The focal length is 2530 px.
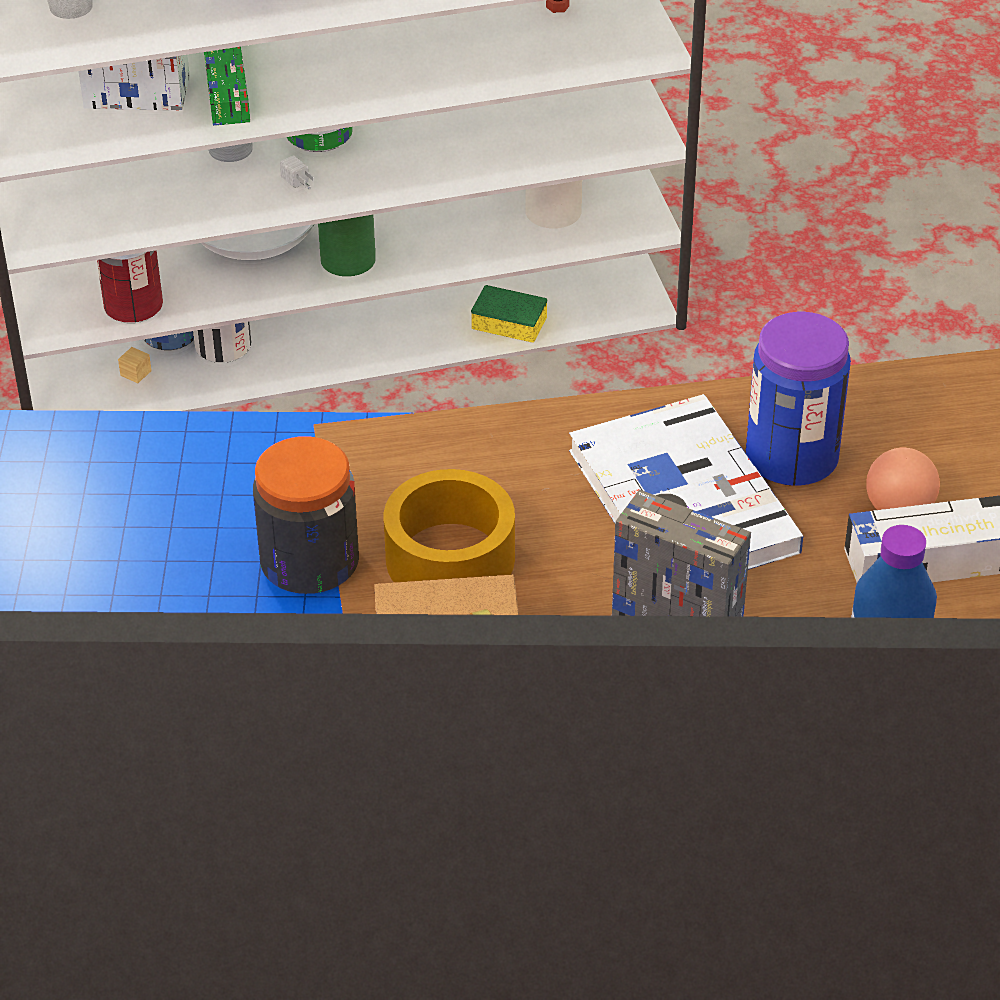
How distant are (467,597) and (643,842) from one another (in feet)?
1.683

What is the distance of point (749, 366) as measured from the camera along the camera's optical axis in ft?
10.855

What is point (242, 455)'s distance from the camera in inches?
80.52

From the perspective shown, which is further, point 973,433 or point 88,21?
point 88,21

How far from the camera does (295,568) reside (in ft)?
6.258

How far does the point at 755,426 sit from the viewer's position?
1.992 metres

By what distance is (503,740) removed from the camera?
128.7 centimetres

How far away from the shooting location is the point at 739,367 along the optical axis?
10.851 ft

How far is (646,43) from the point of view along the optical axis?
3113mm

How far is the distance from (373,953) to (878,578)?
0.503 meters

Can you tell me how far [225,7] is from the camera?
2.932m

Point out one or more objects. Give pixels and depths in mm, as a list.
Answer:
- jar (798,398): 1943 mm
- book (687,469): 2001 mm

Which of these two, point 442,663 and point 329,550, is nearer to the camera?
point 442,663

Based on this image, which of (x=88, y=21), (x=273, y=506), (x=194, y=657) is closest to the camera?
(x=194, y=657)

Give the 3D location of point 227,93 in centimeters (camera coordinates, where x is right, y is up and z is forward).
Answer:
(-32.1, 47.9, 298.6)

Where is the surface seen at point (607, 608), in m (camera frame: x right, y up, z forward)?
(0.082, -0.082, 1.922)

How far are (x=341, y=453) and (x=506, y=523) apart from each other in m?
0.137

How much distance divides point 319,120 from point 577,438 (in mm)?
1090
